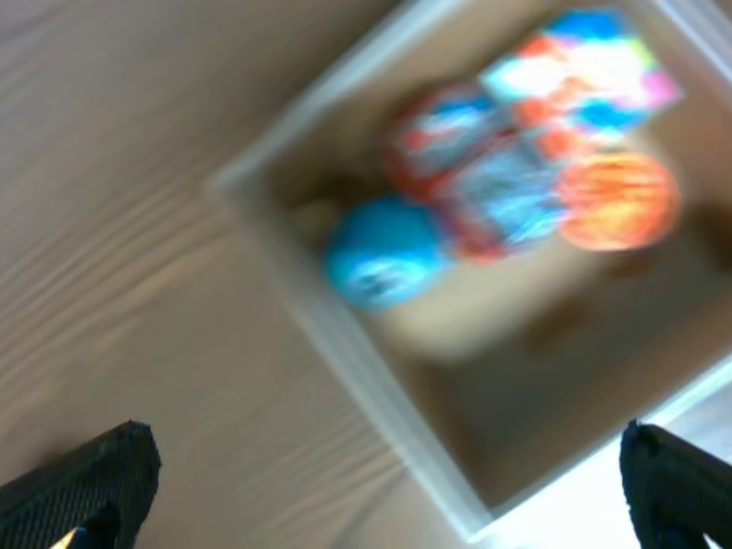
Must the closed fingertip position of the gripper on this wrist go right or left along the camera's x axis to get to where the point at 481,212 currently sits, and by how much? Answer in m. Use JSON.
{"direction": "right", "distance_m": 0.050}

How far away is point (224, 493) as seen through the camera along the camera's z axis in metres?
0.325

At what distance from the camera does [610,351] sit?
0.277 metres

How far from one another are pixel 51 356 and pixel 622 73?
15.60 inches

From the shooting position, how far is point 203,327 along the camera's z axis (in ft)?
1.085

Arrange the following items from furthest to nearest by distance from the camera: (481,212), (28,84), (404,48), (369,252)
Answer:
(28,84) → (404,48) → (369,252) → (481,212)

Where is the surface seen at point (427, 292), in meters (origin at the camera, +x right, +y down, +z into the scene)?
(0.038, 0.011, 0.300)

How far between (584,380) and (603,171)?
121 mm

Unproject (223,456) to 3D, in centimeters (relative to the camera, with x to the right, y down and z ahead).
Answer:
(-9.3, 11.9, 32.6)

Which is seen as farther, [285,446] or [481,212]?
[285,446]

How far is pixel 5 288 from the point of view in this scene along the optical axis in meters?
0.364

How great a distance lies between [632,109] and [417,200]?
0.109 metres

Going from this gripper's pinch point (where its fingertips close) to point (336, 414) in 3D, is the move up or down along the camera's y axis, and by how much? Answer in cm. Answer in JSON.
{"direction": "down", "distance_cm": 5.4}

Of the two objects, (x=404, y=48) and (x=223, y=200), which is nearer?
(x=404, y=48)

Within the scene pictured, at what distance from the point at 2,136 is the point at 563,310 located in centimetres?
40.8

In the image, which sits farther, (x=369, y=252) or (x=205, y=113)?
(x=205, y=113)

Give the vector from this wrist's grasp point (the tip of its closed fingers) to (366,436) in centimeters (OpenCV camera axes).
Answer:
(-0.2, 6.7, 21.1)

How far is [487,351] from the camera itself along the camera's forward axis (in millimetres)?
292

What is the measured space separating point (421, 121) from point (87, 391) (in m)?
0.289

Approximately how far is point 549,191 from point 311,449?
211mm

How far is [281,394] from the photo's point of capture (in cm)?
31.9

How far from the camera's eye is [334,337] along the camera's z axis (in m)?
0.312

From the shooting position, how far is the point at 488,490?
28.5cm

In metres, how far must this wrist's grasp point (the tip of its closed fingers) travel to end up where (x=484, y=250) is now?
0.151

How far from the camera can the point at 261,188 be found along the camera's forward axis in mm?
324

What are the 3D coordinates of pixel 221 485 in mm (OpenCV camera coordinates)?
(-94, 138, 326)

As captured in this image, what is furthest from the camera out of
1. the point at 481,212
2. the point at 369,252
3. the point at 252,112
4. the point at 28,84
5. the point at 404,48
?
the point at 28,84
